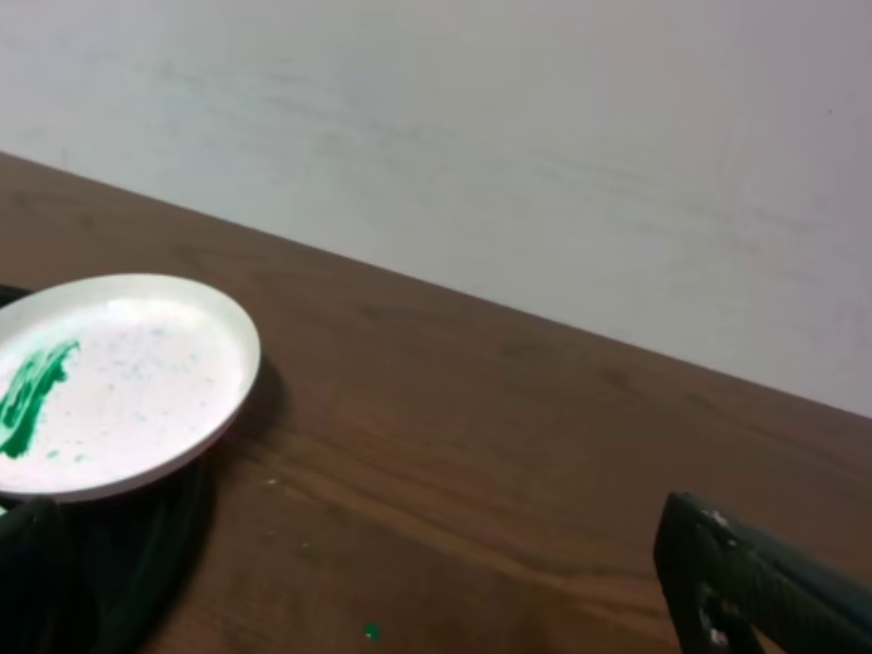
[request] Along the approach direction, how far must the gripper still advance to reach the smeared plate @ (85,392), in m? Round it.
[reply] 0.22
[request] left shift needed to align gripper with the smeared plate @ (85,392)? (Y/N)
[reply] Y
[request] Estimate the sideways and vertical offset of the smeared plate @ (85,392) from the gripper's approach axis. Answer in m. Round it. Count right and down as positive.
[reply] [-0.15, 0.10]
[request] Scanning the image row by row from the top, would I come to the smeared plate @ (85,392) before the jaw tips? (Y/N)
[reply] Y
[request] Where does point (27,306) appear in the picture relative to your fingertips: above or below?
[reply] above
